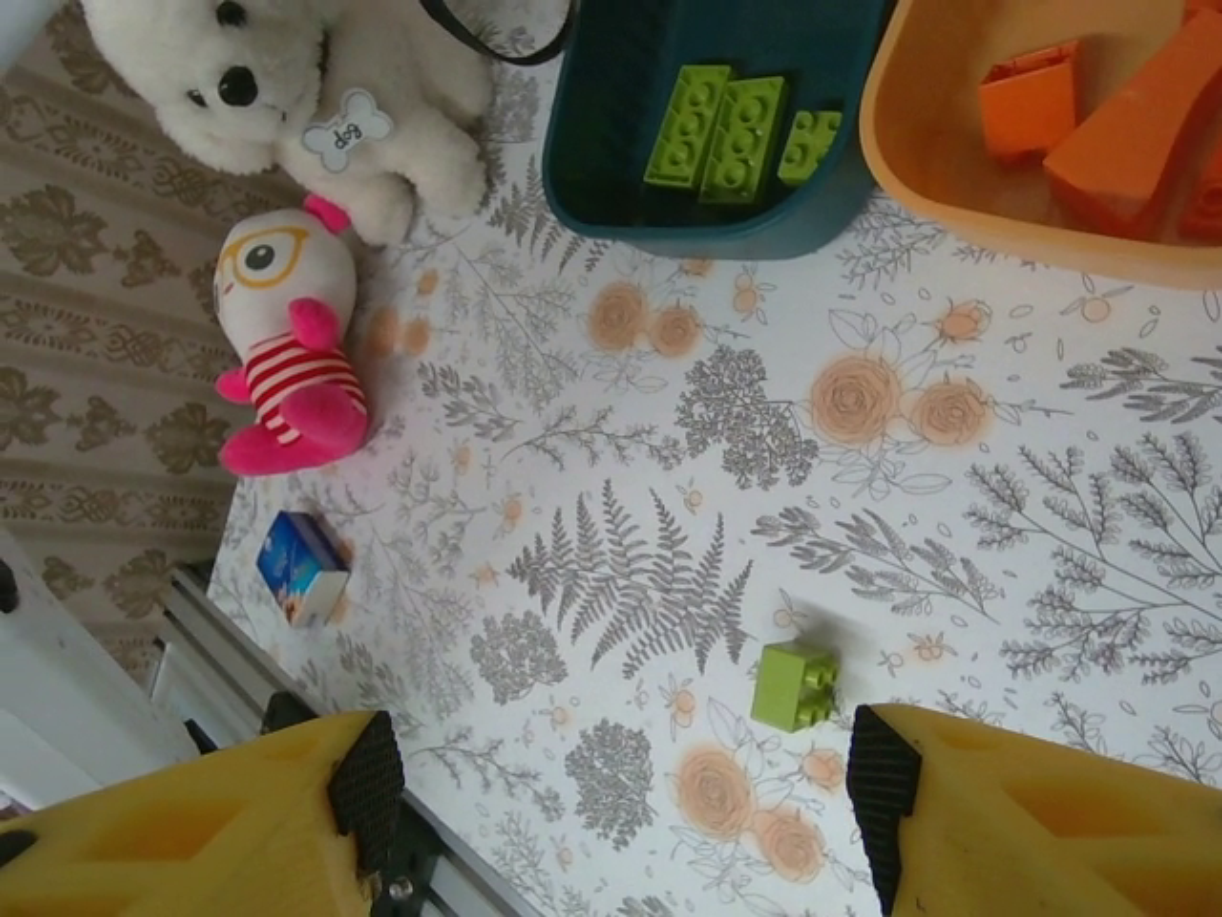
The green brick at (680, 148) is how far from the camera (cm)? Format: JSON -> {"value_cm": 39.2}
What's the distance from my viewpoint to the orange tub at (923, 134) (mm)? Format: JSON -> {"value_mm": 297}
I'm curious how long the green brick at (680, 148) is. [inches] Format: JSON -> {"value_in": 2.6}
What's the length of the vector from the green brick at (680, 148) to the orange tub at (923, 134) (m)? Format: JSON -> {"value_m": 0.134}
